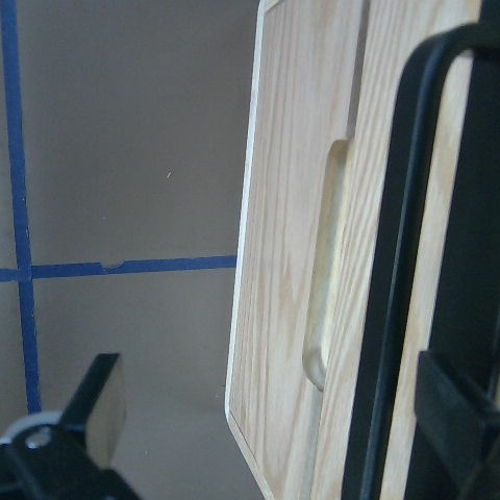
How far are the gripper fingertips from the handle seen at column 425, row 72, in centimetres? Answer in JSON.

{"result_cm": 9.8}

